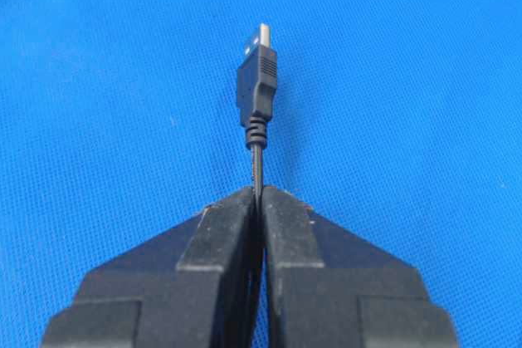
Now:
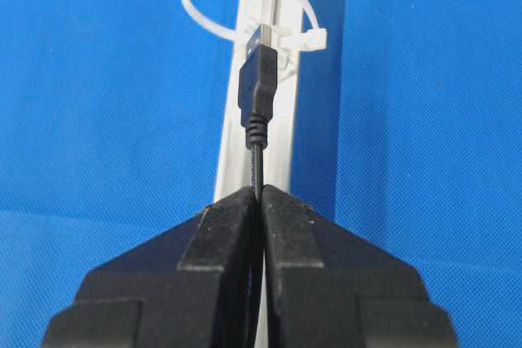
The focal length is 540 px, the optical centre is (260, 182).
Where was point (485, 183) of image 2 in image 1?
out of view
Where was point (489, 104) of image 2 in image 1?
out of view
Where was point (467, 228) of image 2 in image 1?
out of view
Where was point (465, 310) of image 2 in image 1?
out of view
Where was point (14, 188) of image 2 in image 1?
out of view
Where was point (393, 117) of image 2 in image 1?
out of view
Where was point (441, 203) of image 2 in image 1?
out of view
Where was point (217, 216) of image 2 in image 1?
on the gripper
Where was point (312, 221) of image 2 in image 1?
on the gripper
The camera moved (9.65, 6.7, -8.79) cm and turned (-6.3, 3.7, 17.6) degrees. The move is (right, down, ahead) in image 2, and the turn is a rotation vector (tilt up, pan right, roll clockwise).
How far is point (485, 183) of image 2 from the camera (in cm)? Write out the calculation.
Match in image 1: out of view, so can't triangulate
Depth by eye ≈ 24.8 cm
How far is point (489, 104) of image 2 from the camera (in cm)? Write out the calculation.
Match in image 1: out of view, so can't triangulate
Depth by eye ≈ 26.3 cm
